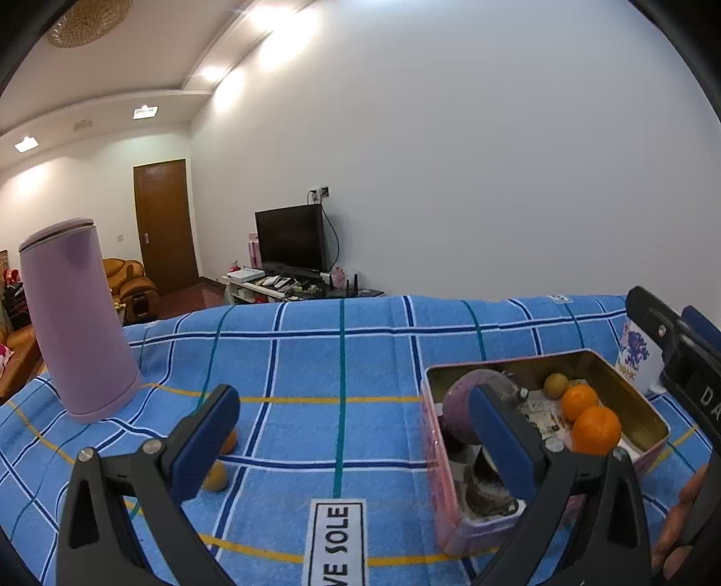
Prompt: which is nearer, pixel (156, 161) or pixel (405, 473)
Response: pixel (405, 473)

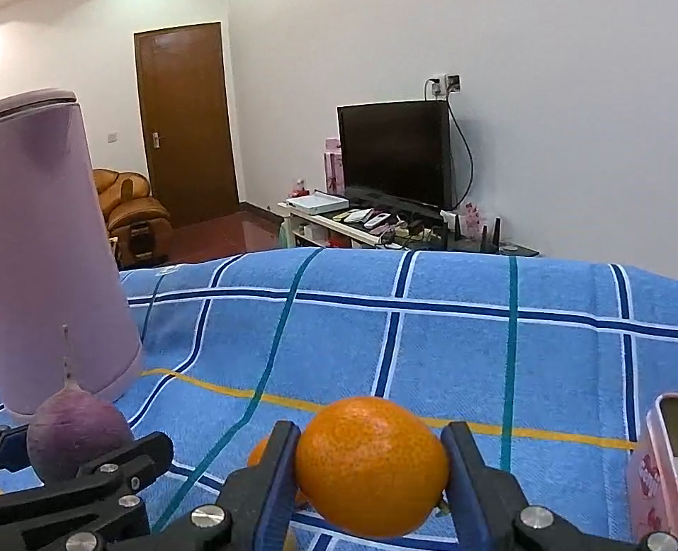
Prompt: which is nearer, pixel (433, 381) or pixel (606, 256)
Response: pixel (433, 381)

